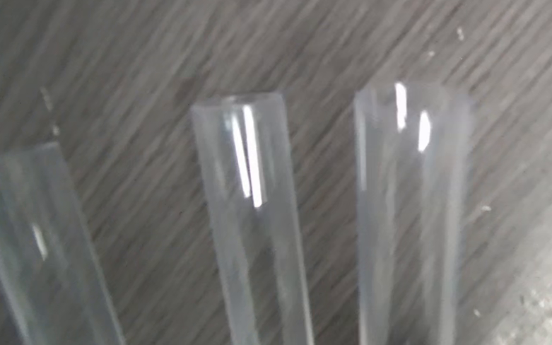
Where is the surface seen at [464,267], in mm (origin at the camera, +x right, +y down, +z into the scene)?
(38, 18, 90)

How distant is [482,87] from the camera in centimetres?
8.0

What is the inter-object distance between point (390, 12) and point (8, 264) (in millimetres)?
92

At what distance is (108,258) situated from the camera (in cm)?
10.9

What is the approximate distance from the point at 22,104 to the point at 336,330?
0.074m

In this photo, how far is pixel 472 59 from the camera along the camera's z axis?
0.080 meters

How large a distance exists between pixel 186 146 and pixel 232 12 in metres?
0.026

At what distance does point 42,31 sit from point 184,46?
0.088 ft

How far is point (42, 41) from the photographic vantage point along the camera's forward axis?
10.0 cm

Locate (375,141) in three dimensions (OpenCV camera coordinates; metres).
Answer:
(0.019, -0.006, 0.087)

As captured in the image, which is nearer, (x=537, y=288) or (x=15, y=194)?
(x=537, y=288)

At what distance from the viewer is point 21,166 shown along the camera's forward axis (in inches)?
4.18

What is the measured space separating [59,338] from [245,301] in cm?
4.2

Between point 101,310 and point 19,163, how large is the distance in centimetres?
3.2

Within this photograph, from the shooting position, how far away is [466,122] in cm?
8.3

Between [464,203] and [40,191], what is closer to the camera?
[464,203]

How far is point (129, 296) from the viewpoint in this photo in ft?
0.361

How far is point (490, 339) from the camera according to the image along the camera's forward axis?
0.092 meters

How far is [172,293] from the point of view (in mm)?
107

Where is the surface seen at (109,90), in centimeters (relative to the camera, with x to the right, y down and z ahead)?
(-3.0, -1.5, 9.9)
